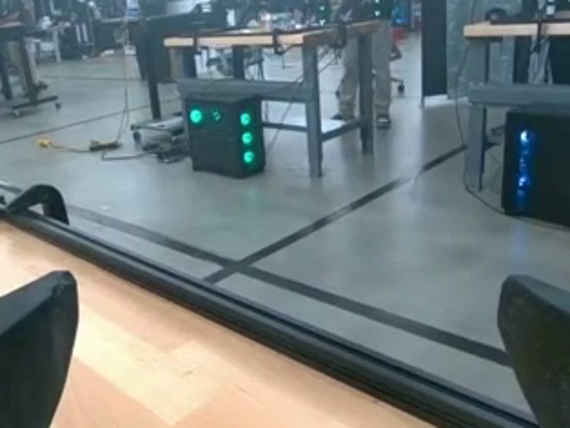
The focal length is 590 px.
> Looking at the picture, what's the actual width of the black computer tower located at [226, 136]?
I'd put it at 44.6 cm.
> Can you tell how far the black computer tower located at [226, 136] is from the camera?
344.4 cm or so.
